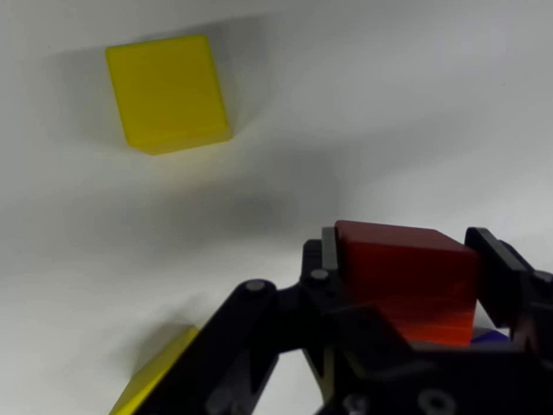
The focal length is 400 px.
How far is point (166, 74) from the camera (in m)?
0.200
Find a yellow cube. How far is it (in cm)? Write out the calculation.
Location: (162, 70)
Edge pixels: (118, 106), (217, 81)
Size in pixels = √((217 − 118)² + (106 − 81)²) = 102 px
Physical size ≈ 4.9 cm
Depth = focal length × physical size / size in pixels = 400 × 4.9 / 102 = 19.2 cm
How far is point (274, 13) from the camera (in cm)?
26.0
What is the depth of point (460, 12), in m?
0.282
